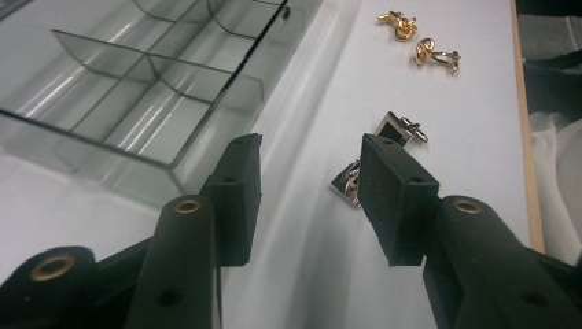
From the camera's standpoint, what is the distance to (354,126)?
15.1cm

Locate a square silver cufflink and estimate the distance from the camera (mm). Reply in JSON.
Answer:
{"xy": [393, 128], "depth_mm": 137}

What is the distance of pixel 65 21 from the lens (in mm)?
195

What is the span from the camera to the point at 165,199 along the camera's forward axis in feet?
0.423

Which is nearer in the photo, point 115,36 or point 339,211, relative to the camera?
point 339,211

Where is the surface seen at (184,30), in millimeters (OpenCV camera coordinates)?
(-69, -87, 191)

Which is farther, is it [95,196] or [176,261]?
[95,196]

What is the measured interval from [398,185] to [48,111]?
17.9 centimetres

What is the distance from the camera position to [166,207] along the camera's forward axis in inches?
2.85

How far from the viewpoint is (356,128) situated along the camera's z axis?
0.493ft

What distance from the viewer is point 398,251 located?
7.7 cm

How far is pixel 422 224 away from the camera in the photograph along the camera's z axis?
75 millimetres

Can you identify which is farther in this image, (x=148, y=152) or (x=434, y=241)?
(x=148, y=152)

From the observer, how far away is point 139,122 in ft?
0.497

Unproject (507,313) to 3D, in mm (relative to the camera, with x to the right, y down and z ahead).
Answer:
(33, 23, 46)

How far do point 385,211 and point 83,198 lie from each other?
12.8 cm

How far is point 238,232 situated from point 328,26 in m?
0.167
